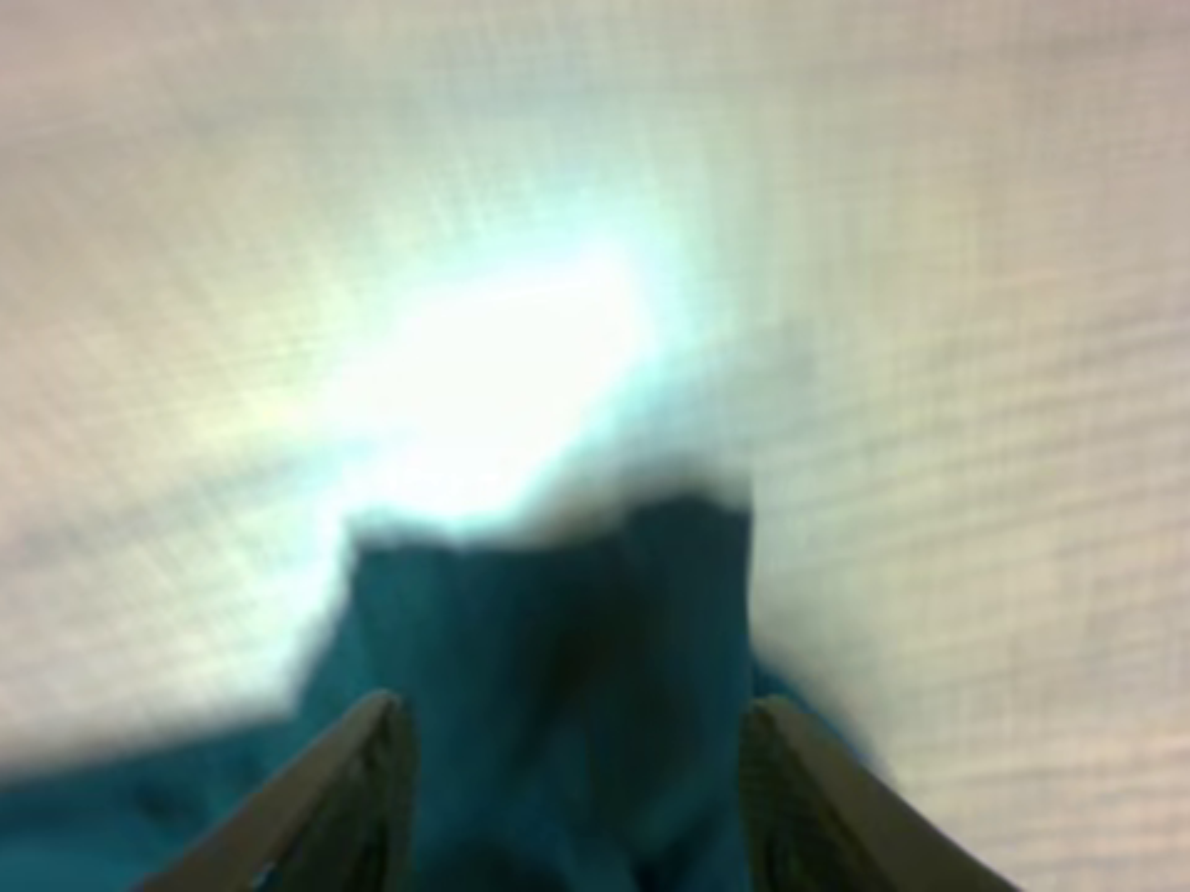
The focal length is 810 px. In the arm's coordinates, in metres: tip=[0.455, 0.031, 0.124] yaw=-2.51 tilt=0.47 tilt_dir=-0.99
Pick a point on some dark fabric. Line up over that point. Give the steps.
Dark fabric: at (561, 655)
Going straight down, the gripper lands at: (561, 587)
Gap right in the image ~ 0.000 m
Gap up in the image ~ -0.019 m
Image right, in the arm's axes = (cos(yaw), sin(yaw)) = (cos(-2.51), sin(-2.51)) = (-0.807, -0.590)
Image up, in the arm's axes = (-sin(yaw), cos(yaw)) = (0.590, -0.807)
Move = gap right * image right + gap up * image up = 0.000 * (-0.807, -0.590) + (-0.019) * (0.590, -0.807) = (-0.011, 0.015) m
New position = tip + move = (0.455, 0.031) + (-0.011, 0.015) = (0.444, 0.046) m
Length of the move = sqrt((-0.011)**2 + 0.015**2) = 0.019 m
Lined up already (within 0.02 m)? 0.019 < 0.02, so yes
